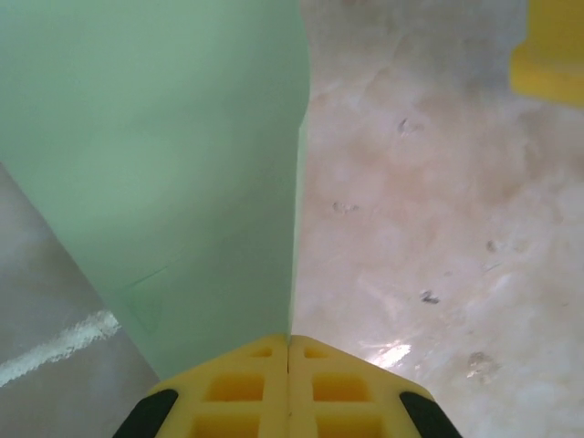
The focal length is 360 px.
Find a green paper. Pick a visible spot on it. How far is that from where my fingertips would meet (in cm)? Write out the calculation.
Where the fingertips would meet: at (289, 353), depth ≈ 9.4 cm
Green paper: at (151, 114), depth ≈ 13.8 cm
Forward = object depth − fingertip depth = 13.8 − 9.4 = 4.4 cm
Right of the fingertips ≈ -5.3 cm
Down from the fingertips ≈ -7.6 cm
Total distance = √(forward² + right² + down²) = √(4.4² + (-5.3)² + (-7.6)²) = 10.3 cm
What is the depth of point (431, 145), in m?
0.17
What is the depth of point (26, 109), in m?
0.12
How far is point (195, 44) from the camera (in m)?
0.15
